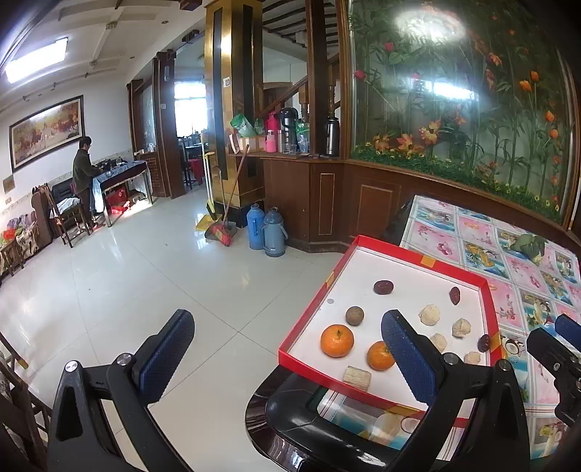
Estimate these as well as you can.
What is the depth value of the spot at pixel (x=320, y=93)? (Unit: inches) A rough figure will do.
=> Roughly 53 inches.
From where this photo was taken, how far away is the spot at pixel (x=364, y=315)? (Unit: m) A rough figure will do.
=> Approximately 0.26 metres.
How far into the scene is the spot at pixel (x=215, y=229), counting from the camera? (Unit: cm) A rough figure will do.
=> It's 203 centimetres away.
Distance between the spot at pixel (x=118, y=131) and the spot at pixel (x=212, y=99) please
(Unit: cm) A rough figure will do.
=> It comes to 320 centimetres.
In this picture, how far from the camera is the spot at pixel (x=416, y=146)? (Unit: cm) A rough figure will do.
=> It's 116 centimetres away.
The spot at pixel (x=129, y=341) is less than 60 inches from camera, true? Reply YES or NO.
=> YES
